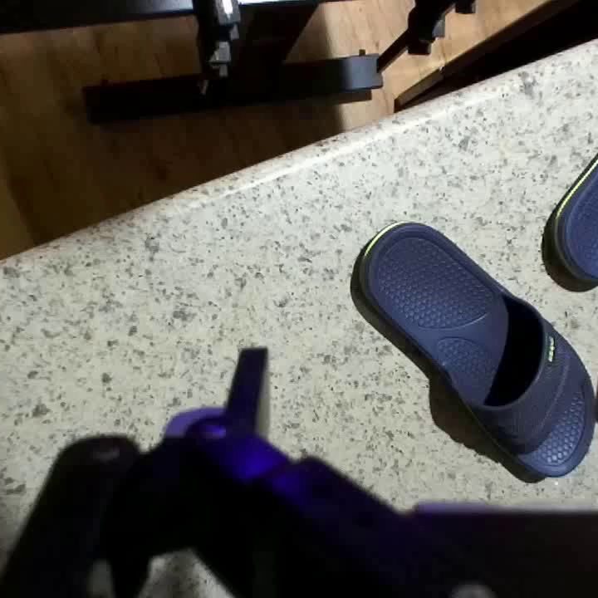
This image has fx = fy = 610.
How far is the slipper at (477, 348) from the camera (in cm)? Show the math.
True span ≈ 9.2 cm
Endpoints: (446, 378), (526, 303)
Span in pixels = sqrt((526 - 446)^2 + (378 - 303)^2) = 110 px
Depth = focal length * true span / span in pixels = 610 * 9.2 / 110 = 51.0 cm
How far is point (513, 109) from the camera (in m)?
0.533
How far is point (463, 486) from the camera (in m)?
0.565
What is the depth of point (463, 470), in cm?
56.2
